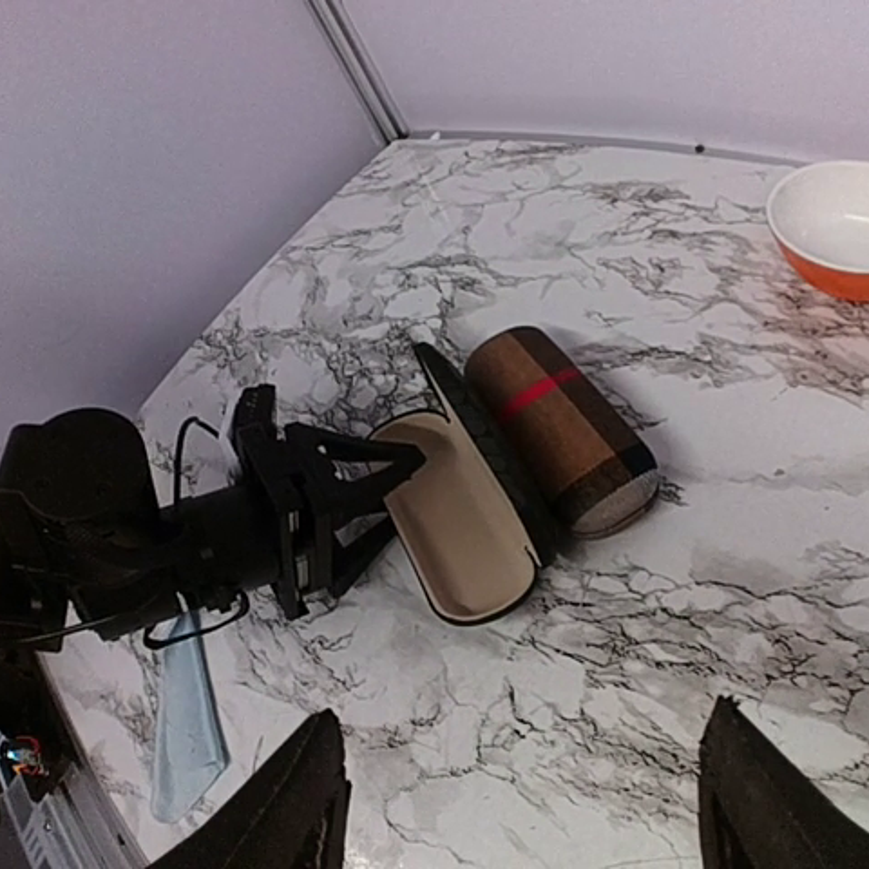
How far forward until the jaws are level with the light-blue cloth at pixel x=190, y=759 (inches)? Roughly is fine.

6 inches

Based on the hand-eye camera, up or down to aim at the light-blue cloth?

Down

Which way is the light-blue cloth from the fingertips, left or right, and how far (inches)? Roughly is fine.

8 inches to the left

